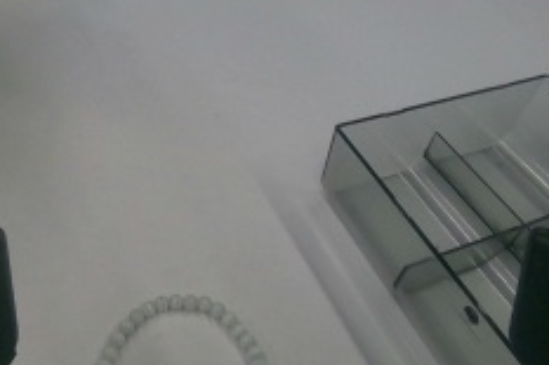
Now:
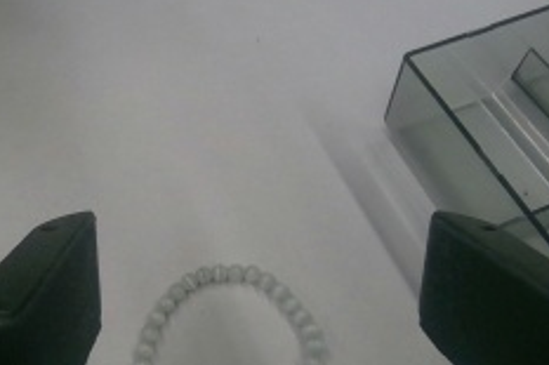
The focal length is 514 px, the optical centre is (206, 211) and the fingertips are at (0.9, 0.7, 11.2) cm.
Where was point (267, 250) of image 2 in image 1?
[219, 284]
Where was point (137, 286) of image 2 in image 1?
[101, 310]
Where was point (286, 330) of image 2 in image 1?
[233, 352]
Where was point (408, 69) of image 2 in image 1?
[340, 138]
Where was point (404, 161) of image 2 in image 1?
[338, 218]
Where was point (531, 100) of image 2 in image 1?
[441, 175]
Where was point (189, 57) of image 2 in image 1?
[156, 125]
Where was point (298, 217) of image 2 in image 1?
[246, 258]
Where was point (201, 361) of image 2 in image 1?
out of view
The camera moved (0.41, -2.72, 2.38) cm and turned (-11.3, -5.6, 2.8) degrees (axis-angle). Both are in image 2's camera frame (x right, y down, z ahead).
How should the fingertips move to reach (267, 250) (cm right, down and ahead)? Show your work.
In image 1: (219, 284)
Lens distortion: small
With the camera's turn undone = (219, 284) rotated by (11.3, 5.6, -2.8) degrees = (270, 180)
Shift in y = 180 - 250 = -70 px
Pixels from centre = 180 - 211 = -31 px
Depth = (focal length * move down - pixels from centre * move ahead) / shift = (514 * (-2.72) - (-31) * 2.38) / (-70) = (-1398.08 - (-73.78)) / (-70) = -1324.3 / (-70) = 18.9 cm
Right of the camera = (x - centre x) * depth / focal length = (267 - 206) * 18.9 / 514 = 2.2 cm
Down from the camera = (y - centre y) * depth / focal length = (250 - 211) * 18.9 / 514 = 1.4 cm
Offset = (right, down, depth) - fingertips = (2.2, 1.4, 18.9) - (0.9, 0.7, 11.2) = (1.3, 0.7, 7.7) cm
If I closed now, would that point be between the fingertips? no
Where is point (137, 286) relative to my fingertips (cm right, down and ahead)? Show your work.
In image 1: (101, 310)
Lens distortion: small
With the camera's turn undone = (101, 310) rotated by (11.3, 5.6, -2.8) degrees = (156, 210)
Shift in y = 210 - 286 = -76 px
Pixels from centre = 210 - 211 = -1 px
Depth = (focal length * move down - pixels from centre * move ahead) / shift = (514 * (-2.72) - (-1) * 2.38) / (-76) = (-1398.08 - (-2.38)) / (-76) = -1395.7 / (-76) = 18.4 cm
Right of the camera = (x - centre x) * depth / focal length = (137 - 206) * 18.4 / 514 = -2.5 cm
Down from the camera = (y - centre y) * depth / focal length = (286 - 211) * 18.4 / 514 = 2.7 cm
Offset = (right, down, depth) - fingertips = (-2.5, 2.7, 18.4) - (0.9, 0.7, 11.2) = (-3.4, 2.0, 7.2) cm
If I closed now, would that point be between the fingertips? no
